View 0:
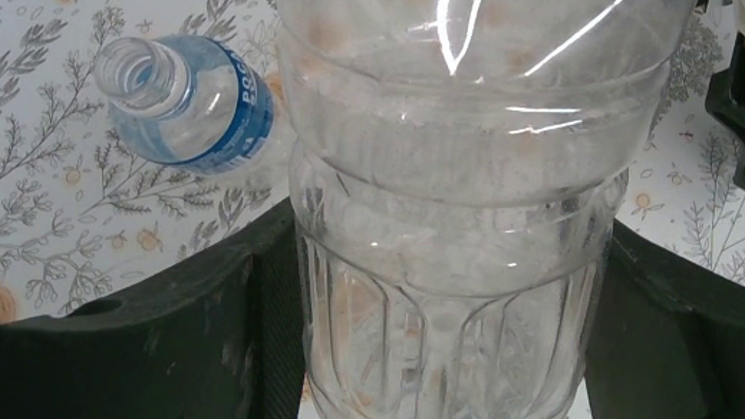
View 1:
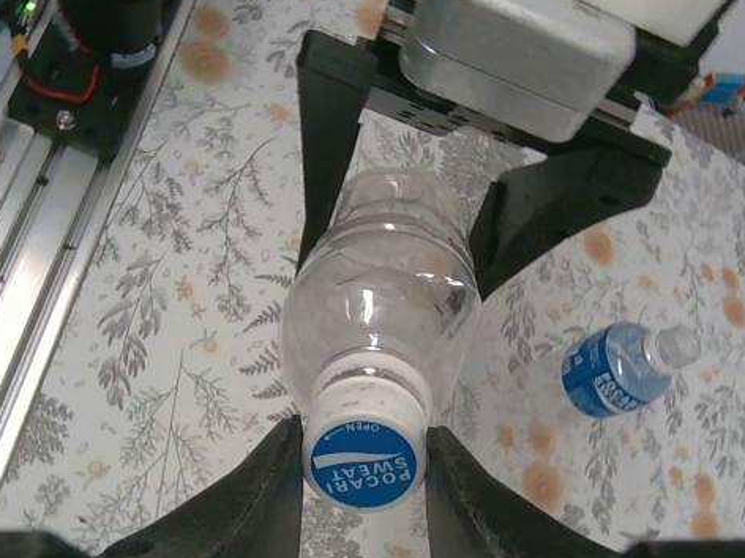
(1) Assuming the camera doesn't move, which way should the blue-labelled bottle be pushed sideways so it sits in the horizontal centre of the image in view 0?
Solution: right
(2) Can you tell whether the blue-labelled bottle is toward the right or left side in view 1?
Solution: right
